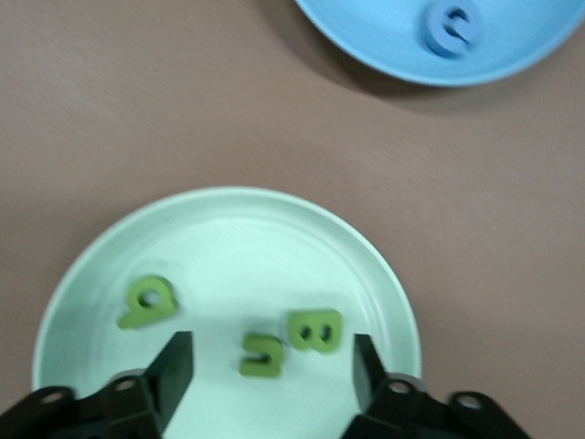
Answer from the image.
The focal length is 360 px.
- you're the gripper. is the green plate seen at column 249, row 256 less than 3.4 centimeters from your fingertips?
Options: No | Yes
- No
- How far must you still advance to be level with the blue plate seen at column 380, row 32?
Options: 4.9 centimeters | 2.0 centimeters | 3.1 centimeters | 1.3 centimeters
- 4.9 centimeters
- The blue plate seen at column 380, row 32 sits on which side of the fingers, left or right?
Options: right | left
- right
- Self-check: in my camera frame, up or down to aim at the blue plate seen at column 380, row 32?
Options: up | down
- up
